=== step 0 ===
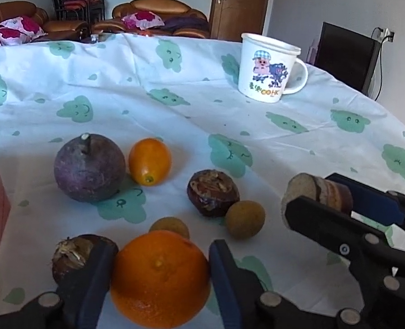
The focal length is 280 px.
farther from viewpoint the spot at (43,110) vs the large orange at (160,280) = spot at (43,110)
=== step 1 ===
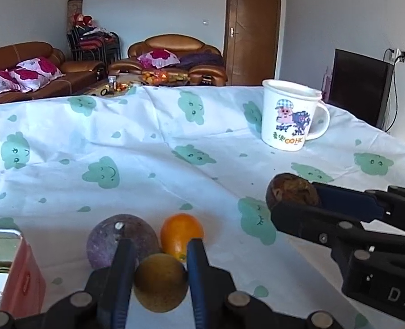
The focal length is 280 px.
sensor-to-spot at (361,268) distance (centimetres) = 8.7
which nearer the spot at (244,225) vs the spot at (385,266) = spot at (385,266)
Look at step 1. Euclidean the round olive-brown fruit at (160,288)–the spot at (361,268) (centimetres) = 8.2
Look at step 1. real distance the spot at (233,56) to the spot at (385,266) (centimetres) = 446.7
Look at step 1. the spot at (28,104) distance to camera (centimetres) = 34.3
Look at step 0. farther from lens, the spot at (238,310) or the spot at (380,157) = spot at (380,157)
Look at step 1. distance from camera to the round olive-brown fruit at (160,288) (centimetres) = 10.6
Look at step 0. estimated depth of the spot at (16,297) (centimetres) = 11.2
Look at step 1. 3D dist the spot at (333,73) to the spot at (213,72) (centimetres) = 170.3
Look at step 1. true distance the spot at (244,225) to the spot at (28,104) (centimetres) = 34.3
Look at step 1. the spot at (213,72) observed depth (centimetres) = 333.8
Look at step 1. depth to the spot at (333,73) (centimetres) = 196.4
